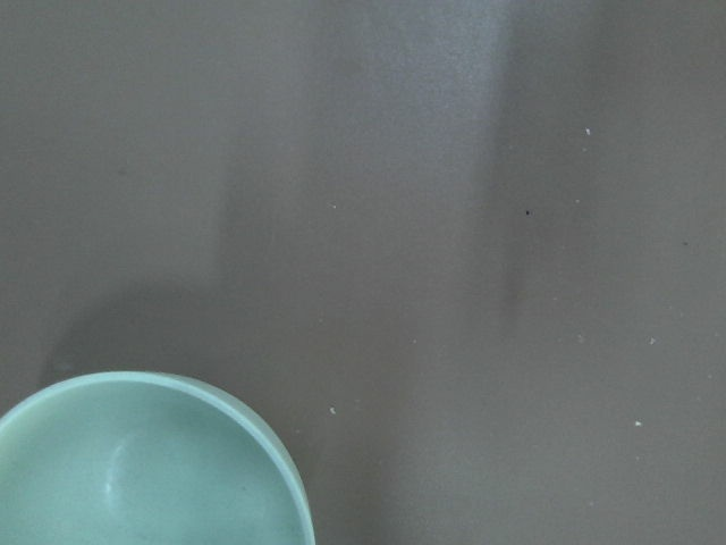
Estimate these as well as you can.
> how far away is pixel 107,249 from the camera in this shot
Looks like 242 mm.
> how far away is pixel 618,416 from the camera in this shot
Looks like 234 mm.
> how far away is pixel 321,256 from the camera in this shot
Looks like 238 mm.
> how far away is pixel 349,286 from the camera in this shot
Looks like 238 mm.
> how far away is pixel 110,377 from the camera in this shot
Looks like 186 mm.
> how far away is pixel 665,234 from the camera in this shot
Looks like 231 mm.
